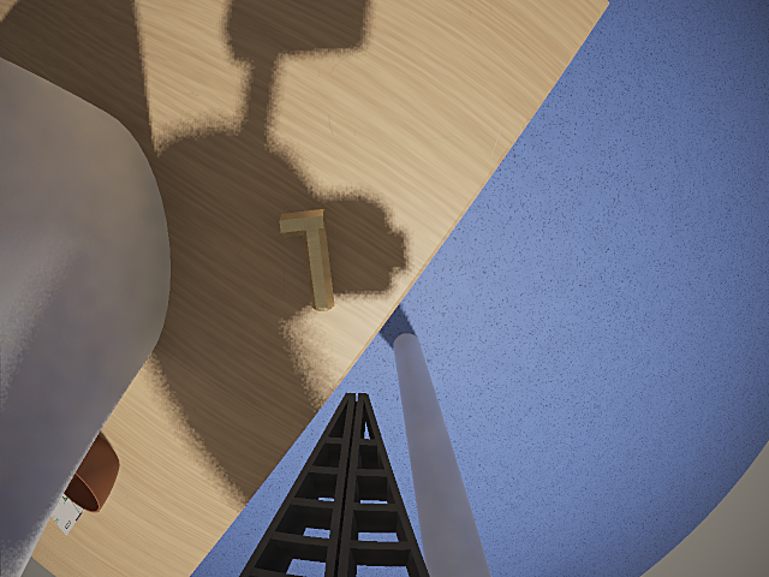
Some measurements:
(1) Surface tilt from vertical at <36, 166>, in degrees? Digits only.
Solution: 8
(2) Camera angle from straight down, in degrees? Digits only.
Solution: 16
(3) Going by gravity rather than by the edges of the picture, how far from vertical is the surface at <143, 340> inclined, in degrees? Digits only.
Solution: 10
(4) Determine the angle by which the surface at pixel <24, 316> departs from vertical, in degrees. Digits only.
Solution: 8
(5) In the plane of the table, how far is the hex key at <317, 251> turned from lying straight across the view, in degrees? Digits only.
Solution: 85
